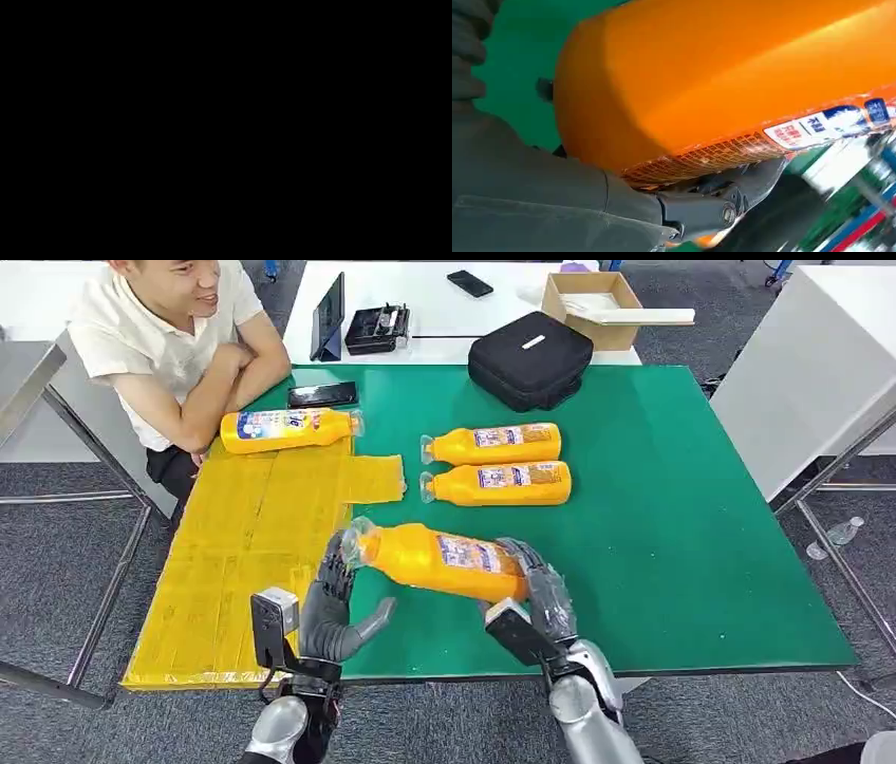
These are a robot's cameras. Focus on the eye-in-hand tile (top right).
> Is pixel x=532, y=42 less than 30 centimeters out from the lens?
yes
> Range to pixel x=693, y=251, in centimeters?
around 70.7 centimeters
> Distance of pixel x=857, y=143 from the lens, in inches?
around 33.5 inches
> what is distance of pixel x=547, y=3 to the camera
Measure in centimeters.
around 20.3 centimeters
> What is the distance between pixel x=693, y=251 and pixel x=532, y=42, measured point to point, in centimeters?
around 60.4 centimeters
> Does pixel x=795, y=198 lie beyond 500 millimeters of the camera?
yes
